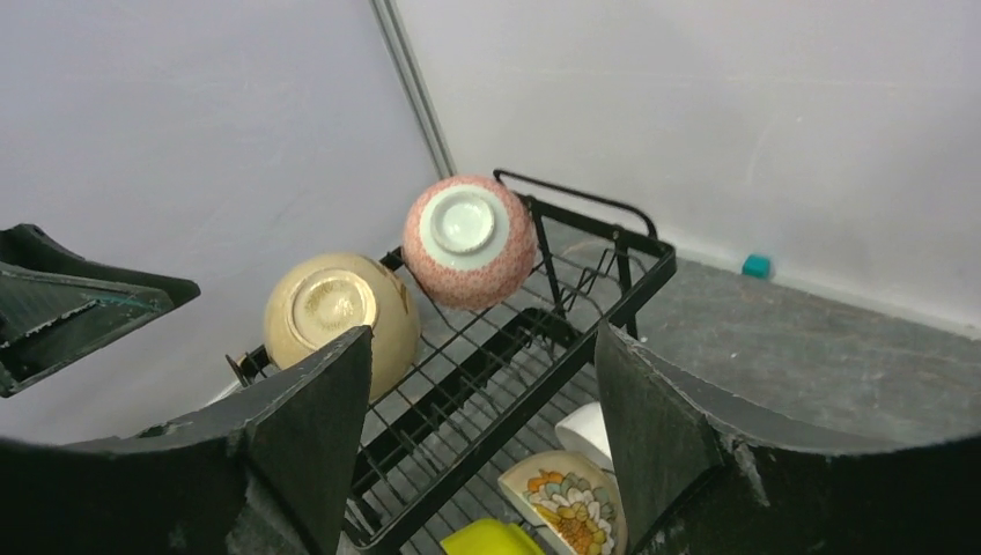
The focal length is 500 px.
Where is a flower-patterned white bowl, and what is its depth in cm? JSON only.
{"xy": [557, 488], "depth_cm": 36.8}
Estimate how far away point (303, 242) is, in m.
0.833
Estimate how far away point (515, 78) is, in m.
0.723
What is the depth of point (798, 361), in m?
0.518
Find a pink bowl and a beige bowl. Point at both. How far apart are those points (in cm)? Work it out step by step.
Pink bowl: at (467, 237), depth ≈ 37.4 cm
Beige bowl: at (338, 294), depth ≈ 33.7 cm
Offset in the image plane ≈ 9.5 cm
Depth offset = 37.4 − 33.7 = 3.7 cm
Straight-line distance = √(offset in the image plane² + depth offset²) = √(9.5² + 3.7²) = 10.2 cm
